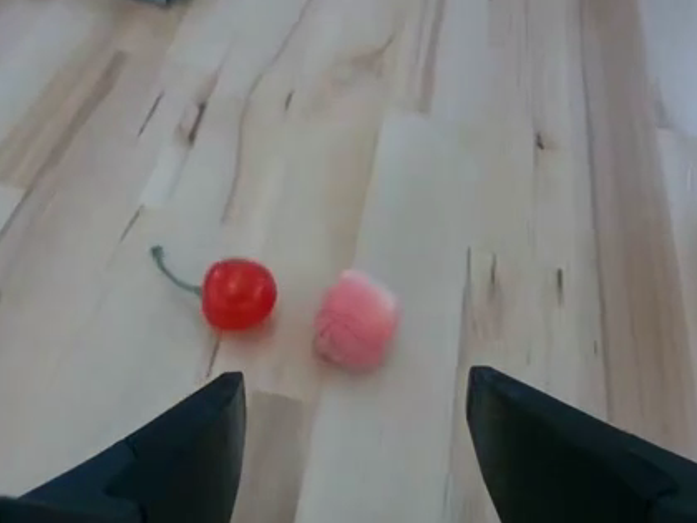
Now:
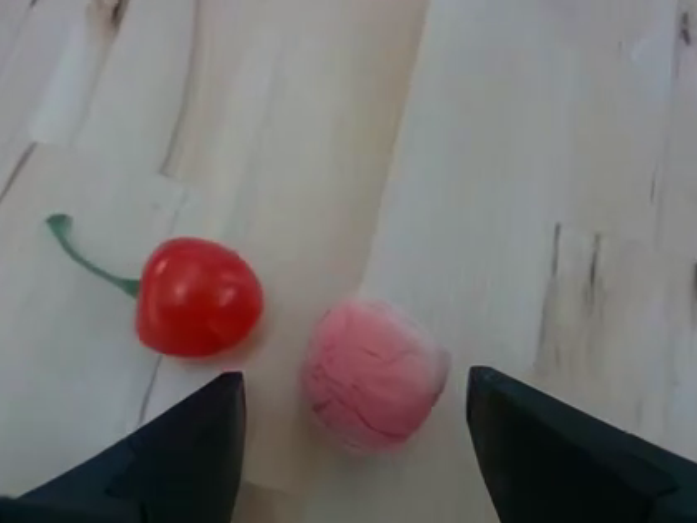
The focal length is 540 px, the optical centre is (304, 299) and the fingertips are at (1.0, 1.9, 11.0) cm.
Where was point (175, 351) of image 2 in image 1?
[227, 326]
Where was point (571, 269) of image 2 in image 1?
[479, 274]
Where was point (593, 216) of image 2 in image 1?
[490, 243]
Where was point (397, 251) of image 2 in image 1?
[368, 263]
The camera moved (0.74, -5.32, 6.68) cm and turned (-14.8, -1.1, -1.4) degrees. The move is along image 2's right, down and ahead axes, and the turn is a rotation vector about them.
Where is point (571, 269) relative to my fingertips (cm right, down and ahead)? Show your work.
Match in image 1: (479, 274)
Lens distortion: small
With the camera's turn undone = (479, 274) rotated by (14.8, 1.1, 1.4) degrees = (501, 133)
Shift in y = 133 - 269 = -136 px
Pixels from centre = 133 - 299 = -166 px
Depth = (focal length * move down - pixels from centre * move ahead) / shift = (540 * (-5.32) - (-166) * 6.68) / (-136) = (-2872.8 - (-1108.88)) / (-136) = -1763.92 / (-136) = 13.0 cm
Right of the camera = (x - centre x) * depth / focal length = (571 - 304) * 13.0 / 540 = 6.4 cm
Down from the camera = (y - centre y) * depth / focal length = (269 - 299) * 13.0 / 540 = -0.7 cm
Offset = (right, down, depth) - fingertips = (6.4, -0.7, 13.0) - (1.0, 1.9, 11.0) = (5.4, -2.6, 2.0) cm
Is that point where the fingertips would close? no
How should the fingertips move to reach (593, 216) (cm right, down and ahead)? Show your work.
Match in image 1: (490, 243)
Lens distortion: small
With the camera's turn undone = (490, 243) rotated by (14.8, 1.1, 1.4) degrees = (517, 99)
Shift in y = 99 - 216 = -117 px
Pixels from centre = 99 - 299 = -200 px
Depth = (focal length * move down - pixels from centre * move ahead) / shift = (540 * (-5.32) - (-200) * 6.68) / (-117) = (-2872.8 - (-1336)) / (-117) = -1536.8 / (-117) = 13.1 cm
Right of the camera = (x - centre x) * depth / focal length = (593 - 304) * 13.1 / 540 = 7.0 cm
Down from the camera = (y - centre y) * depth / focal length = (216 - 299) * 13.1 / 540 = -2.0 cm
Offset = (right, down, depth) - fingertips = (7.0, -2.0, 13.1) - (1.0, 1.9, 11.0) = (6.0, -3.9, 2.1) cm
Is that point where the fingertips would close? no
